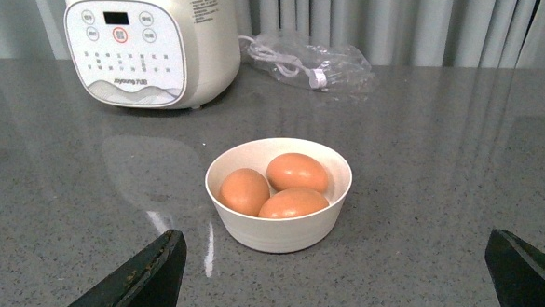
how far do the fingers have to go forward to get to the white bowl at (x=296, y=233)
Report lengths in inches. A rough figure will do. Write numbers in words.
Five inches
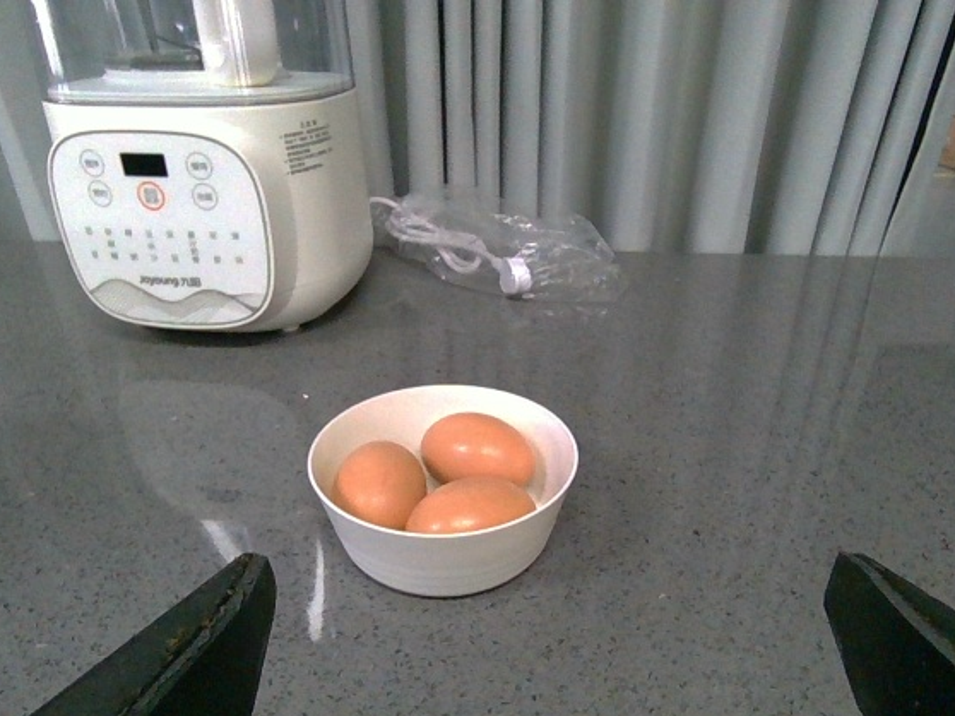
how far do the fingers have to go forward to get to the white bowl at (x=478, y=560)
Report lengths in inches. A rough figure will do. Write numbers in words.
Five inches
